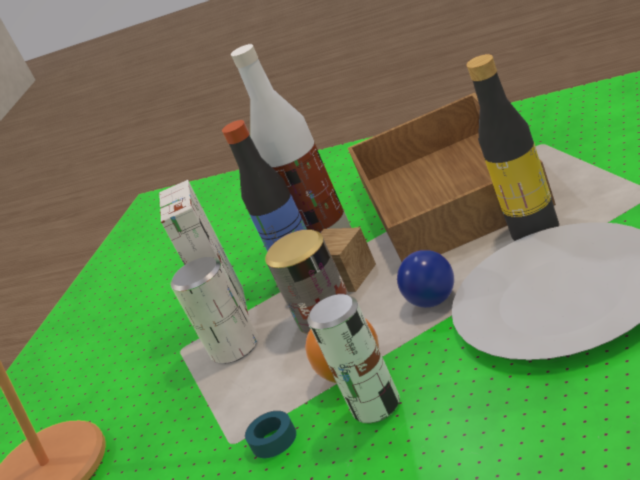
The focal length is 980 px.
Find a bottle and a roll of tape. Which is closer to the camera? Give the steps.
Bottle: at (510, 155), depth ≈ 111.9 cm
Roll of tape: at (274, 440), depth ≈ 101.7 cm
Compare the depths: 101.7 < 111.9
Answer: roll of tape
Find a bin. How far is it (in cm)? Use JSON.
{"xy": [430, 178], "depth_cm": 141.3}
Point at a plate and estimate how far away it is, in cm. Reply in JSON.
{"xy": [553, 292], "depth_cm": 107.2}
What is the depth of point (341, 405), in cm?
105.5
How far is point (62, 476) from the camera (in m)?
1.110
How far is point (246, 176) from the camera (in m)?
1.239
